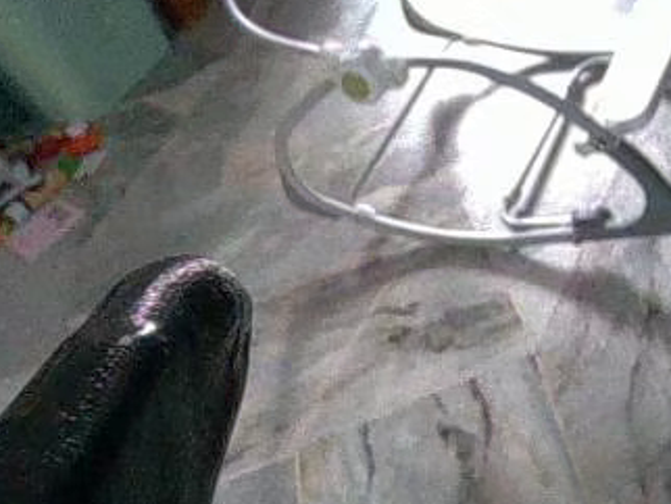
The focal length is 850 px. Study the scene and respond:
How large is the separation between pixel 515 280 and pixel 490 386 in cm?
16.2

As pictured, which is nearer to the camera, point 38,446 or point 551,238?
point 38,446

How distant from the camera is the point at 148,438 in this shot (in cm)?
7.5

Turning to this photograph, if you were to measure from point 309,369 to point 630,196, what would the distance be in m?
0.466

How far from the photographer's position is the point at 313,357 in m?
1.118

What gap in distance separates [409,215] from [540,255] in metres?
0.231

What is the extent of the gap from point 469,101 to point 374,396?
0.560 metres

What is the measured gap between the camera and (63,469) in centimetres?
6.7

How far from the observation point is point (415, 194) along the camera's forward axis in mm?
1256

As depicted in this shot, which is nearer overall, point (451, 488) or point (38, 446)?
point (38, 446)

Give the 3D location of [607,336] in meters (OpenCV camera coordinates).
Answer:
(0.313, 0.097, 0.942)

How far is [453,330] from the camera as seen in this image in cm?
104.7

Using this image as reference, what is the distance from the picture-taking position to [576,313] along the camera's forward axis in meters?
0.983

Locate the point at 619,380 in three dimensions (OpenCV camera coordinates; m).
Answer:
(0.312, 0.141, 0.896)

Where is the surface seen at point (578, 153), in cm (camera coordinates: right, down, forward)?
(33.7, -13.8, 114.6)

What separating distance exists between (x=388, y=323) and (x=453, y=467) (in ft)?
0.806

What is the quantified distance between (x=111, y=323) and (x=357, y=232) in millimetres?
1178

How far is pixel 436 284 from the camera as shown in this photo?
1115mm

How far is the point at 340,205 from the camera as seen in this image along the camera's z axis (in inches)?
49.34

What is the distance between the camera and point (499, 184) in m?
1.195
